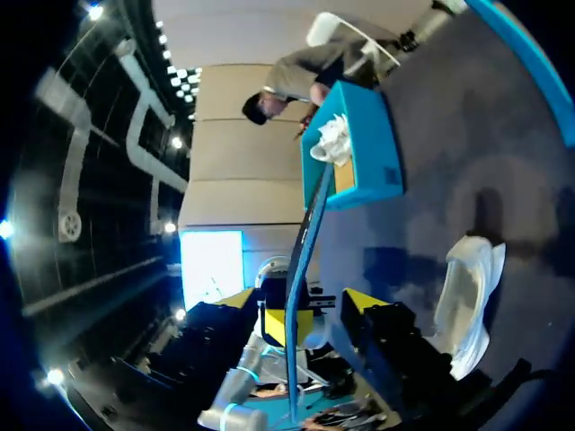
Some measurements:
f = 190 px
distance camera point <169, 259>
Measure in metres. 4.424 metres
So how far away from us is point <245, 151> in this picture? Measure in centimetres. 218.3 centimetres
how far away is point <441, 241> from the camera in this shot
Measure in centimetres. 30.1 centimetres
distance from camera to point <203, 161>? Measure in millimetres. 2062 millimetres
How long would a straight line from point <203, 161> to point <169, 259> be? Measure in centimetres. 395.7 centimetres
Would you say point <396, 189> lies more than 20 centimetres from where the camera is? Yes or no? yes
